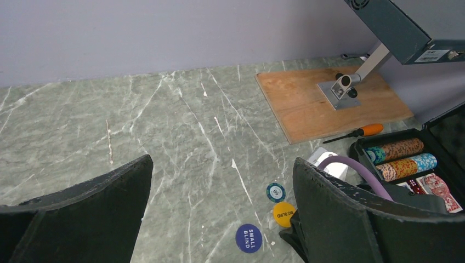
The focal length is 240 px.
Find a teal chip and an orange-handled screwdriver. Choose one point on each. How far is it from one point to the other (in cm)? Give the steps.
Teal chip: at (275, 189), depth ≈ 47.5 cm
Orange-handled screwdriver: at (370, 130), depth ≈ 60.4 cm
Gap in the image plane ≈ 29.4 cm
Depth gap = 60.4 - 47.5 = 12.9 cm
Distance = sqrt(gap in the image plane^2 + depth gap^2) = sqrt(29.4^2 + 12.9^2) = 32.1 cm
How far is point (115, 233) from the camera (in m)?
0.101
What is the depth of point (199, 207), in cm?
42.4
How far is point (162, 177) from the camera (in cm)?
44.0
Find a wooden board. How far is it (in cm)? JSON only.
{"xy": [310, 120], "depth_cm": 59.1}
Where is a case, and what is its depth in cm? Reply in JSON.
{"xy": [441, 134], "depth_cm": 57.6}
